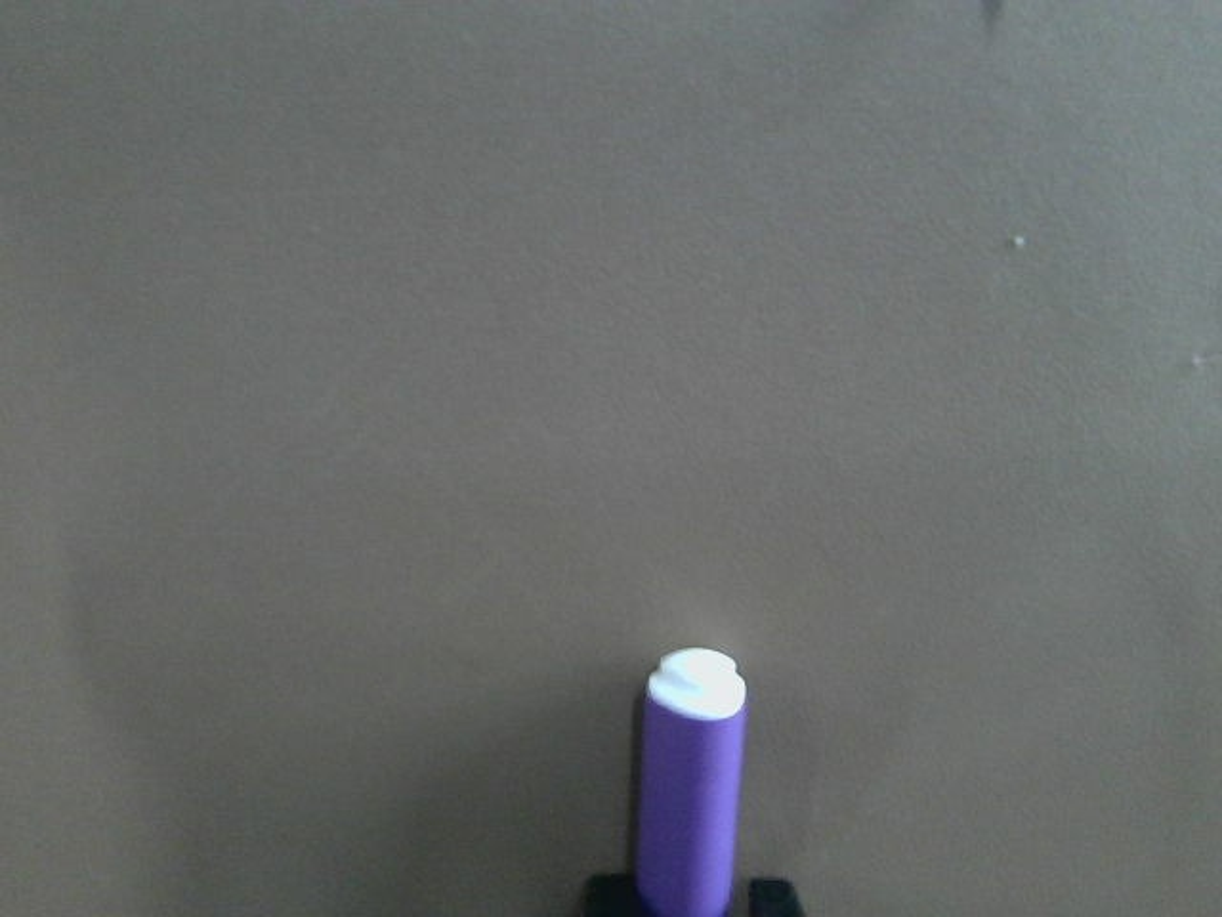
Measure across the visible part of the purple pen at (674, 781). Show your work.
Actual size ≈ 1.6 cm
Opposite edges: (637, 778), (740, 787)
Size in pixels = √((740 - 637)² + (787 - 778)²) = 103 px
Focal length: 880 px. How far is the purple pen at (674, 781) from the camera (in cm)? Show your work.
Distance from the camera = focal length · actual size / size in pixels = 880 · 1.6 / 103 = 13.7 cm
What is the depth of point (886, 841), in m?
0.15
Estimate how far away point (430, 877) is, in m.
0.15
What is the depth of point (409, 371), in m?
0.14
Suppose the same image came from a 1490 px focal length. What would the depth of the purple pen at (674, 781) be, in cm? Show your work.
Distance from the camera = focal length · actual size / size in pixels = 1490 · 1.6 / 103 = 23.1 cm
